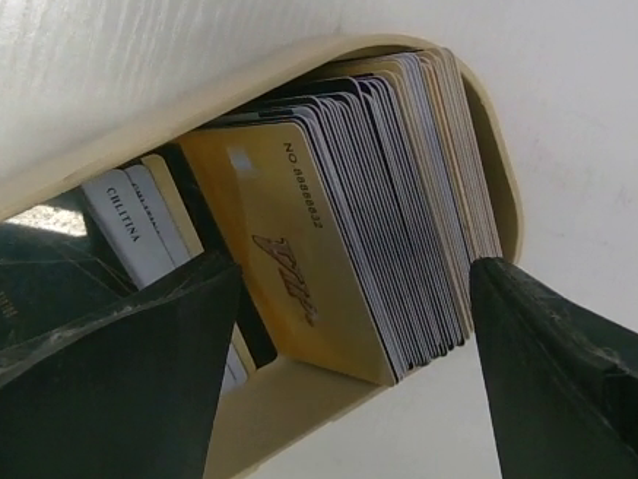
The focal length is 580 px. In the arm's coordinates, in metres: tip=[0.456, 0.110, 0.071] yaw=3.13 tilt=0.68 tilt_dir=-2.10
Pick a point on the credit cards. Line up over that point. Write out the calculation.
Credit cards: pixel (365, 224)
Where the gripper would land: (351, 260)
Offset right in the picture ≈ 0.002 m
Offset up in the picture ≈ 0.011 m
Picture right, in the arm's axes = (cos(yaw), sin(yaw)) = (cos(3.13), sin(3.13)) = (-1.000, 0.012)
Picture up, in the arm's axes = (-sin(yaw), cos(yaw)) = (-0.012, -1.000)
Move = offset right × picture right + offset up × picture up = 0.002 × (-1.000, 0.012) + 0.011 × (-0.012, -1.000) = (-0.002, -0.011) m
Goal = tip + move = (0.456, 0.110) + (-0.002, -0.011) = (0.454, 0.099) m
Distance to move = √((-0.002)² + (-0.011)²) = 0.011 m
Lined up already (within 0.02 m)? 0.011 < 0.02, so yes
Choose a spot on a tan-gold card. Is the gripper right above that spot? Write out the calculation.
Tan-gold card: pixel (292, 259)
Where the gripper would land: (351, 260)
Offset right in the picture ≈ -0.012 m
Offset up in the picture ≈ -0.004 m
Picture right, in the arm's axes = (cos(yaw), sin(yaw)) = (cos(3.13), sin(3.13)) = (-1.000, 0.012)
Picture up, in the arm's axes = (-sin(yaw), cos(yaw)) = (-0.012, -1.000)
Move = offset right × picture right + offset up × picture up = -0.012 × (-1.000, 0.012) + (-0.004) × (-0.012, -1.000) = (0.012, 0.004) m
Goal = tip + move = (0.456, 0.110) + (0.012, 0.004) = (0.468, 0.114) m
Distance to move = √(0.012² + 0.004²) = 0.013 m
Lined up (within 0.02 m)? 0.013 < 0.02, so yes
